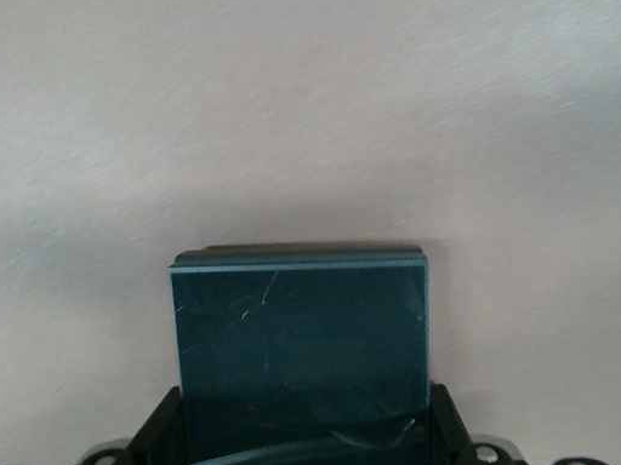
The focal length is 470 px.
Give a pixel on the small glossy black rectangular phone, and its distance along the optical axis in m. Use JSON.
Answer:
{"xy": [301, 360], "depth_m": 0.127}

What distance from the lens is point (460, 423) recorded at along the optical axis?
12.3cm

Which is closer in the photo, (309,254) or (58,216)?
(309,254)

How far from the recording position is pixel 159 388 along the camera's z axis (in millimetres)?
156

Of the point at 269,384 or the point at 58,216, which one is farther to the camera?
the point at 58,216

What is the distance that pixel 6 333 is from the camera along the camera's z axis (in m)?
0.157

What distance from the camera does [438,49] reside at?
130mm

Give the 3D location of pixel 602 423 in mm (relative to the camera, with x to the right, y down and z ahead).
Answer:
(93, 61, 144)

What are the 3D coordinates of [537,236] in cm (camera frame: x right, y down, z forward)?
(6.8, 0.1, 13.6)

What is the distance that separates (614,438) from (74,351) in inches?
6.96

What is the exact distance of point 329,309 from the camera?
0.124m

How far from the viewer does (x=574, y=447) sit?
14.6cm

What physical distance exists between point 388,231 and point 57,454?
13.4 centimetres

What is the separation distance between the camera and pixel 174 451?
0.446ft

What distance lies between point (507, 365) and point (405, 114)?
0.084 m

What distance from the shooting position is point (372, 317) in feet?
0.405

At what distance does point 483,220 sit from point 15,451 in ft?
0.564
